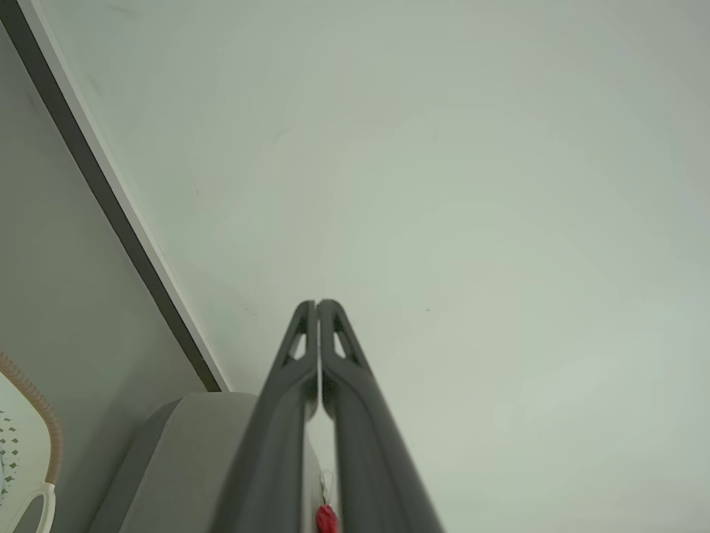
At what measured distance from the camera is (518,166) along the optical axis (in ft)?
2.06

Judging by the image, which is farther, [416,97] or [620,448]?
[620,448]

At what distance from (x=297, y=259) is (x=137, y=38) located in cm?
44.0

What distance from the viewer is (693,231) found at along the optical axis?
2.265ft

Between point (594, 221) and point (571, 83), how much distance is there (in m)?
0.25

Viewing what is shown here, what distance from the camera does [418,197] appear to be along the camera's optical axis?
65.5 centimetres

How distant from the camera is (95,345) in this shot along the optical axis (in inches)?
22.97

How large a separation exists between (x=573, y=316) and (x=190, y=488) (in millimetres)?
804

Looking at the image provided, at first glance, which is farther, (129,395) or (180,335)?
(180,335)

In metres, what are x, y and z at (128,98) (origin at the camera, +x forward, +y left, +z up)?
(0.537, 0.359, 0.270)

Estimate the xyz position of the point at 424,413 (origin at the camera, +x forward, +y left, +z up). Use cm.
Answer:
(100.8, -19.0, -40.8)

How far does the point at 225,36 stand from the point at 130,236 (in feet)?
1.35

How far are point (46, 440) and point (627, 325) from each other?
102.7cm

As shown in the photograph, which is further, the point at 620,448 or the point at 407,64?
the point at 620,448

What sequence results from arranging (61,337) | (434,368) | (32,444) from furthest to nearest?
(434,368)
(61,337)
(32,444)

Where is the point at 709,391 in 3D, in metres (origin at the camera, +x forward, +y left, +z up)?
(0.933, -0.866, -0.307)

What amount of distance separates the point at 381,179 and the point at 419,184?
67 millimetres

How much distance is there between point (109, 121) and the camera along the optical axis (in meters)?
0.55

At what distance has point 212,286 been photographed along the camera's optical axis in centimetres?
75.0

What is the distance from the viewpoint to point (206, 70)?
52.5 cm

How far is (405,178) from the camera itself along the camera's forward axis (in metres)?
0.64

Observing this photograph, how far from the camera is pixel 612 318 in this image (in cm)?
80.7

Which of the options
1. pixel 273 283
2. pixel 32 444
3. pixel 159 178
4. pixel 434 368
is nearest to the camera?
pixel 32 444
